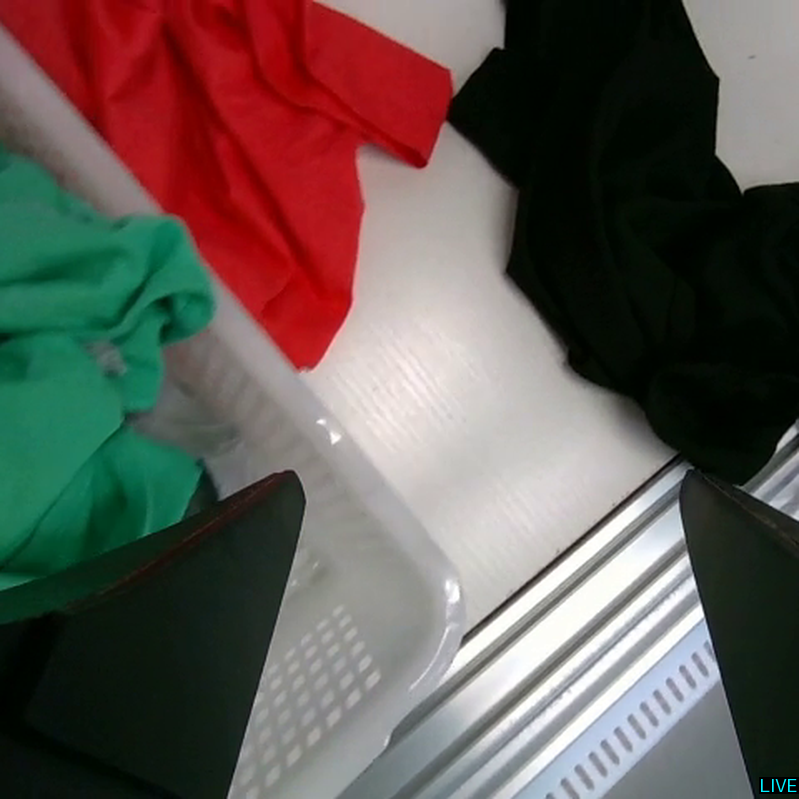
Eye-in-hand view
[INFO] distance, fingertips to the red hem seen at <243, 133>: 0.250 m
